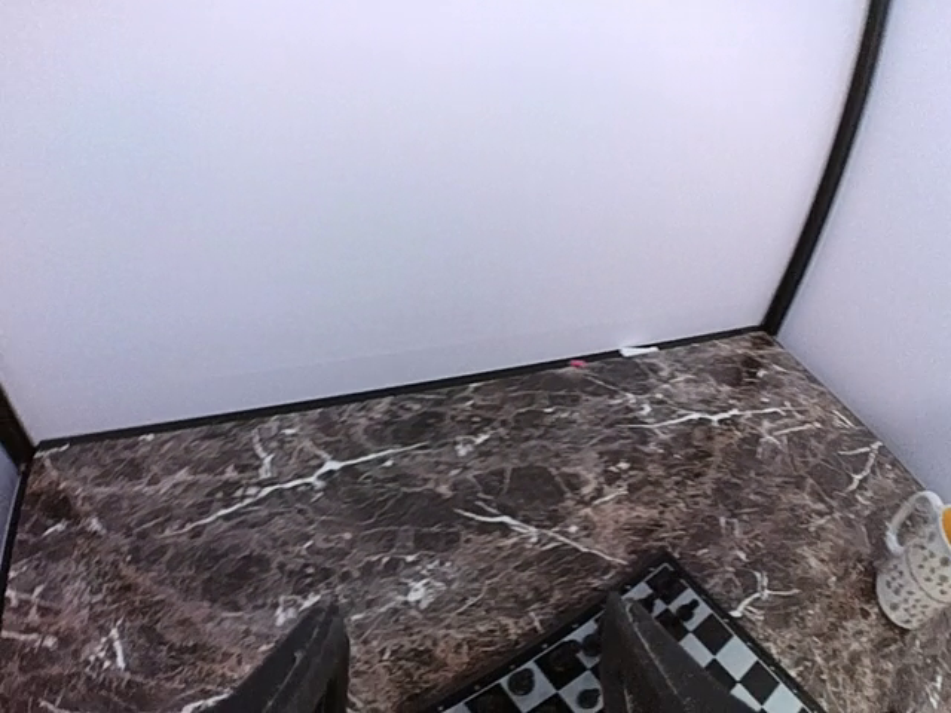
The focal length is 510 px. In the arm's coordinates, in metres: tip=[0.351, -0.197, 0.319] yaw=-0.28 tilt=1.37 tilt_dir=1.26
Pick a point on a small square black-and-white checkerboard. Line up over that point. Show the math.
Small square black-and-white checkerboard: pixel (553, 676)
Where the gripper would land: below the picture
Offset right in the picture ~ 0.097 m
Offset up in the picture ~ 0.085 m
Picture right, in the arm's axes = (cos(yaw), sin(yaw)) = (cos(-0.28), sin(-0.28)) = (0.961, -0.276)
Picture up, in the arm's axes = (-sin(yaw), cos(yaw)) = (0.276, 0.961)
Move = offset right * picture right + offset up * picture up = 0.097 * (0.961, -0.276) + 0.085 * (0.276, 0.961) = (0.117, 0.055) m
New position = tip + move = (0.351, -0.197) + (0.117, 0.055) = (0.468, -0.142) m
Length of the move = sqrt(0.117**2 + 0.055**2) = 0.129 m
Already lined up (within 0.02 m)? 0.129 >= 0.02, so no
